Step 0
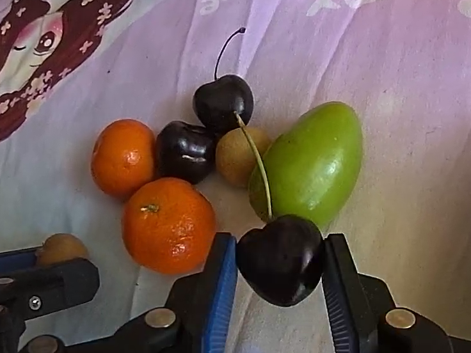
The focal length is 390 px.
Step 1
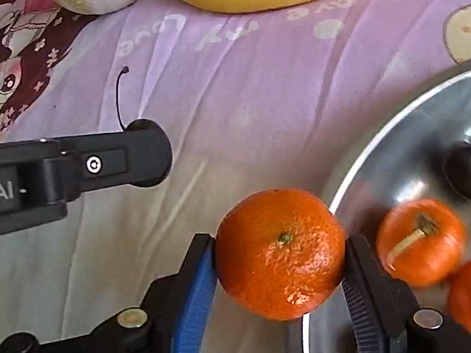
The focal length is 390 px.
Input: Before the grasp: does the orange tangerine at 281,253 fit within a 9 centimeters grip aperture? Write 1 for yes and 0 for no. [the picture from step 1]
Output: 1
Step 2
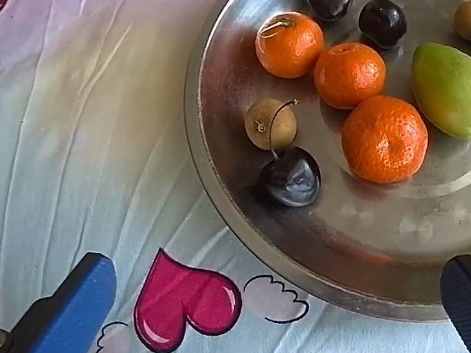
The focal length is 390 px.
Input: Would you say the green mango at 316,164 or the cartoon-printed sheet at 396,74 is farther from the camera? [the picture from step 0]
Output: cartoon-printed sheet
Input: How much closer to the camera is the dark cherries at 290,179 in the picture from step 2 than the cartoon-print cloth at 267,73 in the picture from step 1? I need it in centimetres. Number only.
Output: 5
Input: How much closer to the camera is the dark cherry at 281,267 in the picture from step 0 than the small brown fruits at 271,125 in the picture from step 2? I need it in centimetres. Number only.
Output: 8
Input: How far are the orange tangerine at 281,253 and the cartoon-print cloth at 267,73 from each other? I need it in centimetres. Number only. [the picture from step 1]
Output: 15
